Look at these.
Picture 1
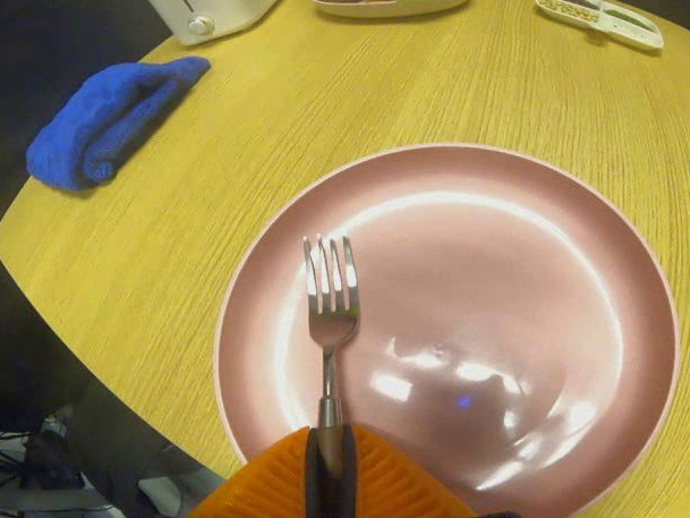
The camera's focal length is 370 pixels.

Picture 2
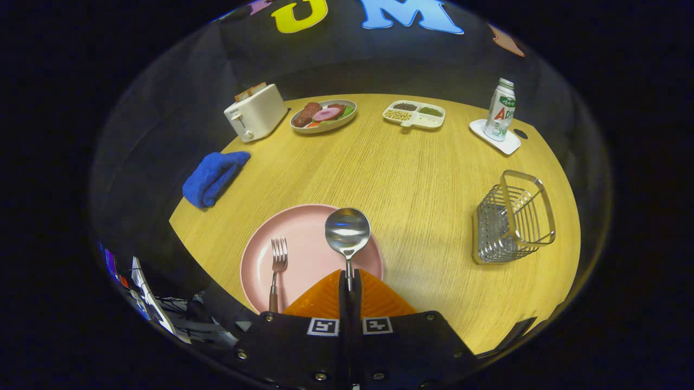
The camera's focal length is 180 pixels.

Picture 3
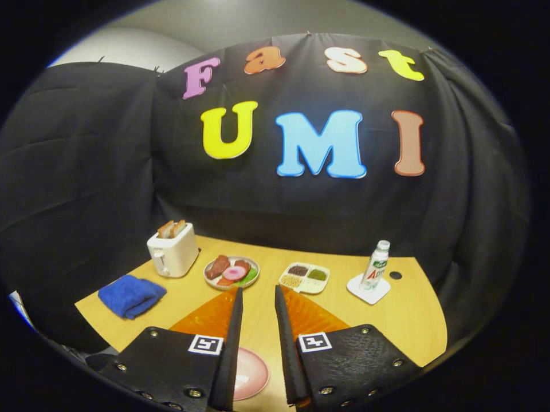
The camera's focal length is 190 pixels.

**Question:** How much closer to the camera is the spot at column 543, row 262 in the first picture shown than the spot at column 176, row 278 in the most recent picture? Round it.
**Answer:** 16in

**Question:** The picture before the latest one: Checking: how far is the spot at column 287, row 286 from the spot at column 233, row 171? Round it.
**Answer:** 14in

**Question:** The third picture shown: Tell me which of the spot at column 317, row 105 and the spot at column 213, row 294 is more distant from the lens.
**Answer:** the spot at column 317, row 105

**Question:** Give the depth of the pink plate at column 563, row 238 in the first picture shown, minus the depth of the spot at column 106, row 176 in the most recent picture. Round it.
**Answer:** -22in

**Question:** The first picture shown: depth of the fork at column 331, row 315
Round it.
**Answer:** 7in

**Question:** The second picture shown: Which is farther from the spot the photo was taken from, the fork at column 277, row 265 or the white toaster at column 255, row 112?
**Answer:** the white toaster

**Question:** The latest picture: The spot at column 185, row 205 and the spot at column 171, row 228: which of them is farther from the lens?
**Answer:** the spot at column 185, row 205

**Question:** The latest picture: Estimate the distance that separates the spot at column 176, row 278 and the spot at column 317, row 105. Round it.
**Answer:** 38in

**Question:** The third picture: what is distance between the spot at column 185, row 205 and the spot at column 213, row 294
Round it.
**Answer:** 27in

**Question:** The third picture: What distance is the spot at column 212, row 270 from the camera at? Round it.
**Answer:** 24in

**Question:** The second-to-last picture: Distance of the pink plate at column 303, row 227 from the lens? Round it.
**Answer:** 10in

